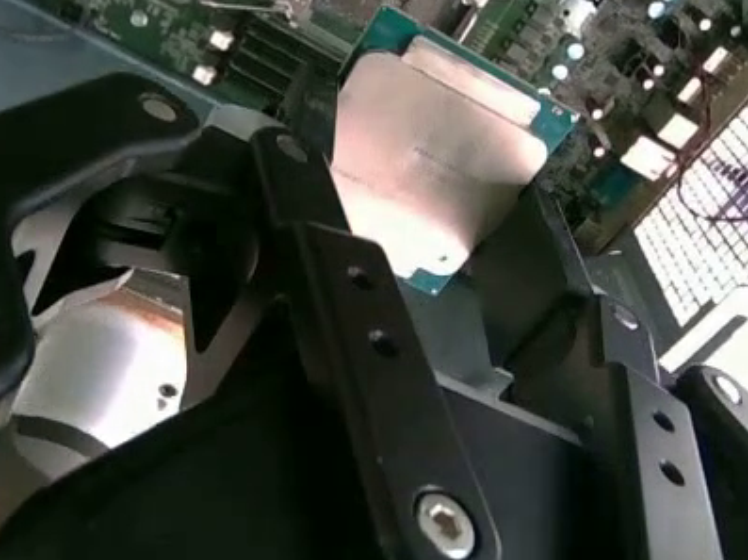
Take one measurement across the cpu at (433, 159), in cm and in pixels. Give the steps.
True size ≈ 4.2 cm
Edges: (337, 96), (510, 211)
Apparent size = √((510 − 337)² + (211 − 96)²) = 208 px
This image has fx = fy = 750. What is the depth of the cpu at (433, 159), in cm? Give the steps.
Distance = focal length × true size ÷ apparent size = 750 × 4.2 ÷ 208 = 15.1 cm
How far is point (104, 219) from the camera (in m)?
0.099
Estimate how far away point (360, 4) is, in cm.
35.6
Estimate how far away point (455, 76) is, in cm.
13.7
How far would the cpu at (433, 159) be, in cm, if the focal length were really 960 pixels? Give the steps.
Distance = focal length × true size ÷ apparent size = 960 × 4.2 ÷ 208 = 19.4 cm
